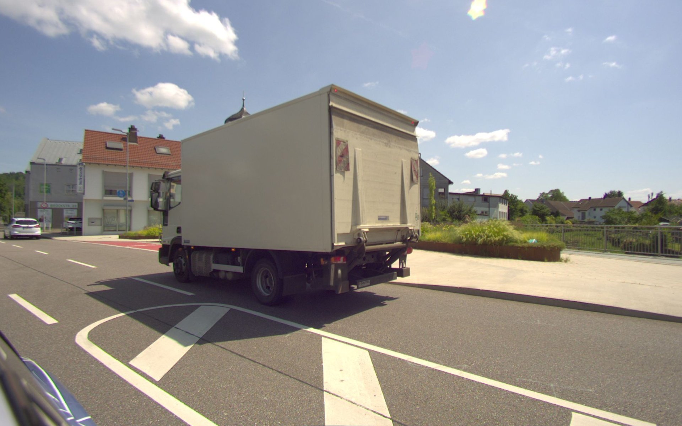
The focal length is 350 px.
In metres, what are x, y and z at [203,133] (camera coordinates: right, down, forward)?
(-2.55, -1.47, 6.85)

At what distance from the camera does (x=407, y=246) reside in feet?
14.4

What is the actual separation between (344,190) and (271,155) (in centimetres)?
156

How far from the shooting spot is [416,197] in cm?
482

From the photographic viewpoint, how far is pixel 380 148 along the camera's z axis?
4.19 m

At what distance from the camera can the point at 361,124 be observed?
436cm

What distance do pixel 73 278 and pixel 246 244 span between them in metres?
5.61

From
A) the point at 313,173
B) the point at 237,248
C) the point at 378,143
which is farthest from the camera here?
the point at 237,248

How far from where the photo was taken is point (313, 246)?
4.85m

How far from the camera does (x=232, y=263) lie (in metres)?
6.18

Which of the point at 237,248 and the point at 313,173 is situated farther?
the point at 237,248

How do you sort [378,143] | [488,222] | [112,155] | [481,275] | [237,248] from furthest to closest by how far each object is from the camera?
1. [112,155]
2. [488,222]
3. [481,275]
4. [237,248]
5. [378,143]

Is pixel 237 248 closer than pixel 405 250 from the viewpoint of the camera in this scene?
No

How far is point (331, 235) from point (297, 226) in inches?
26.1

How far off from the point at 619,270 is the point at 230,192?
10025mm

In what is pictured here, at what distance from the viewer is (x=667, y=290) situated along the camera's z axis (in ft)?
20.2

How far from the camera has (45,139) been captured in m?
49.8

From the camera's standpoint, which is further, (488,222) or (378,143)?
(488,222)

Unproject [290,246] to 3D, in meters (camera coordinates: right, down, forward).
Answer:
(-0.65, 0.49, 5.14)

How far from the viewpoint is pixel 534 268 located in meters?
8.85

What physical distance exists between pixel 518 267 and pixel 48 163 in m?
57.6

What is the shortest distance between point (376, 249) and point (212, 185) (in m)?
3.76

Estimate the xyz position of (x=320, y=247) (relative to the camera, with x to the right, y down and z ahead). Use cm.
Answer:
(-20, 47, 476)
